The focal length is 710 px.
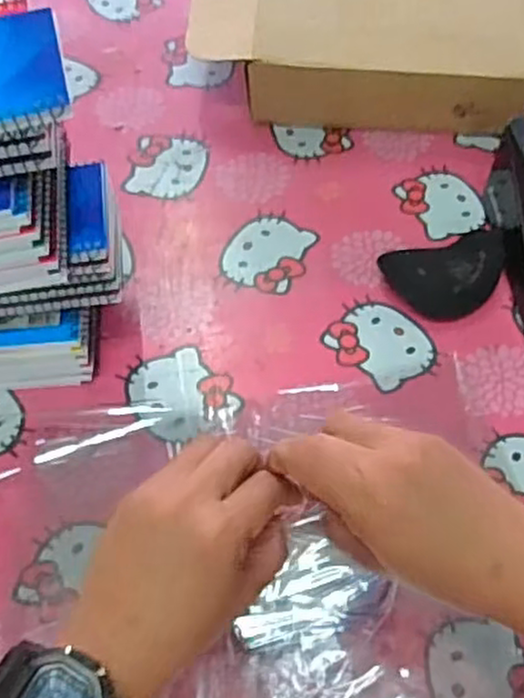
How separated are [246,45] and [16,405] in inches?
14.79

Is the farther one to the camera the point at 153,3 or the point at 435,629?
the point at 153,3

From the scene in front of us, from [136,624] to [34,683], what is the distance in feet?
0.139

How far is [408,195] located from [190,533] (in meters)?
0.460

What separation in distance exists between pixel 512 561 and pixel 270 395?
0.283 metres

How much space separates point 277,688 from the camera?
0.436m

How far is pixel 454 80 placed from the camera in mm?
647

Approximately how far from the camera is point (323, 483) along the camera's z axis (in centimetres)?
29.8

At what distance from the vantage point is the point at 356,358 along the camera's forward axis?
563mm

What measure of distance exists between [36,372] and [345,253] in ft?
0.895

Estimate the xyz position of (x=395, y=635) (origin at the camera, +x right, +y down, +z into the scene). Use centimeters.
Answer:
(8.7, 18.8, 45.1)

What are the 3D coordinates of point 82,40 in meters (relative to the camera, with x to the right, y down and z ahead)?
(-0.187, -0.324, 0.778)

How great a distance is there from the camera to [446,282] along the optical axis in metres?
0.576

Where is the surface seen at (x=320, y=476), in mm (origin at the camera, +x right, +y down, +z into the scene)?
(25, 54, 298)

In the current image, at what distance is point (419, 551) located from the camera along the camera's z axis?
28.9 centimetres

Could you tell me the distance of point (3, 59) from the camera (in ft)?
1.311

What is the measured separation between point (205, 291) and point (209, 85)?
0.861 ft

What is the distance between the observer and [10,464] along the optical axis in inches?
20.72

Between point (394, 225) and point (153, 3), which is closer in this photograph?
point (394, 225)

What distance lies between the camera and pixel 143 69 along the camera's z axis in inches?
29.78

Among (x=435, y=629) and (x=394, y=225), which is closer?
(x=435, y=629)

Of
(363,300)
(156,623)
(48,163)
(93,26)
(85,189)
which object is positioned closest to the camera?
(156,623)

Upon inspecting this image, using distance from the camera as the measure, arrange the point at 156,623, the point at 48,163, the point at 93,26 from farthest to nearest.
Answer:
the point at 93,26, the point at 48,163, the point at 156,623
